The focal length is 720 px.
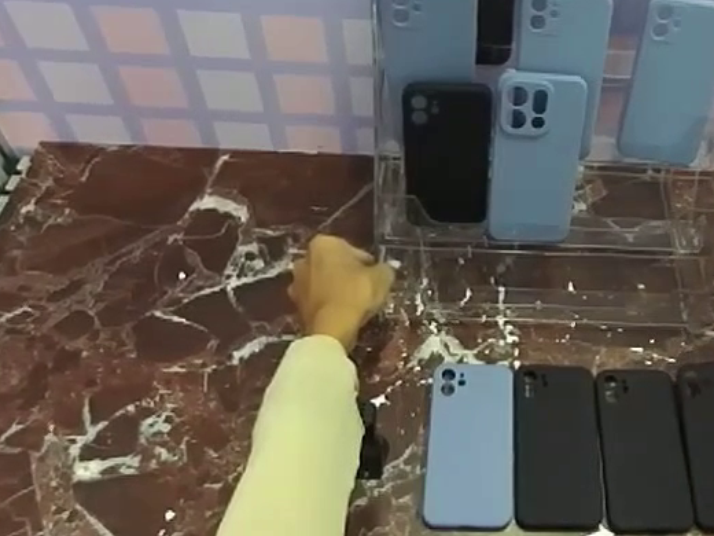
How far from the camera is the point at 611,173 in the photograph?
801 millimetres

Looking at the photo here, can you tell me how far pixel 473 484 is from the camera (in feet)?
1.966

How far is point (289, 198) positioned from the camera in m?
0.827

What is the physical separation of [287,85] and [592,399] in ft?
1.479

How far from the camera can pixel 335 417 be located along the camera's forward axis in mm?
469

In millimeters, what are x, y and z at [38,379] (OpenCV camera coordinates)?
(-272, 98, 714)

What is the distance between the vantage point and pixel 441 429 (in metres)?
0.631

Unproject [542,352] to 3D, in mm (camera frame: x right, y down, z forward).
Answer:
(176, 81, 674)

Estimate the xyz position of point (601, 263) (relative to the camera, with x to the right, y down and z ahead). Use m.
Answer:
(0.257, -0.005, 0.730)

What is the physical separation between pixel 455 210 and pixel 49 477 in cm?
39.9

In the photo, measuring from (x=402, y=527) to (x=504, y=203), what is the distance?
289mm

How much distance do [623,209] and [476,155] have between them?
24.6 cm

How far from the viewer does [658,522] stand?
56.6cm

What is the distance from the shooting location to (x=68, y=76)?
32.36 inches

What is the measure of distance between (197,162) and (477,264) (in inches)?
13.45

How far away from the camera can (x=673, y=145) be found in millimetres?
596

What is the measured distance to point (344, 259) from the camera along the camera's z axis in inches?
23.02
